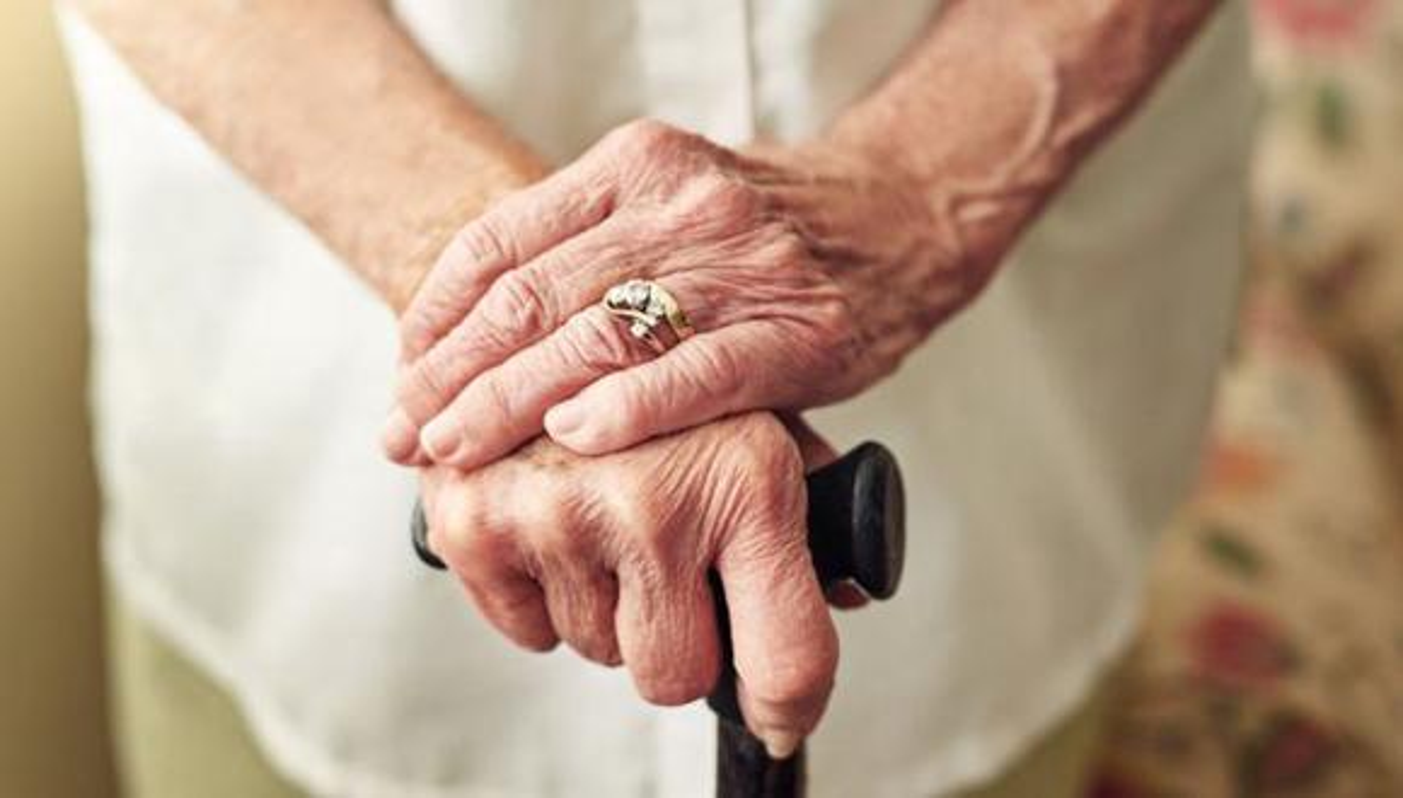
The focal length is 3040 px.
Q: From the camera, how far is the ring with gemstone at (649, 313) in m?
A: 0.619 m or so.
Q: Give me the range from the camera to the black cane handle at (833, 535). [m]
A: Roughly 0.606 m.
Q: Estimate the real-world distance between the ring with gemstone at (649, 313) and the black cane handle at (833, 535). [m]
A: Somewhere around 0.059 m.
